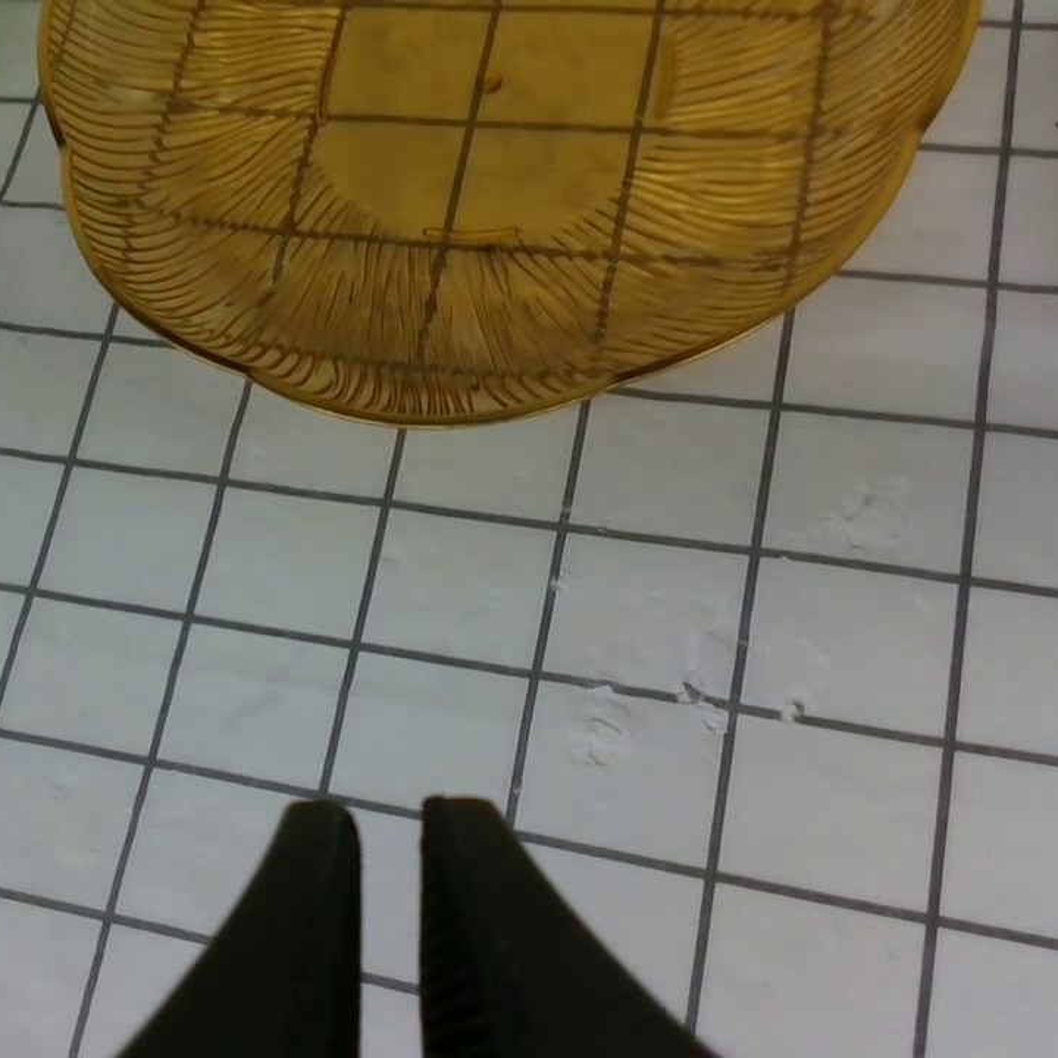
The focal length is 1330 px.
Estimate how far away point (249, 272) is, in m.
0.39
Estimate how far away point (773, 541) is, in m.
0.34
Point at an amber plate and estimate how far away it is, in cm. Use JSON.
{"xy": [447, 207], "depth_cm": 38.7}
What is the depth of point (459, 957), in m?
0.09
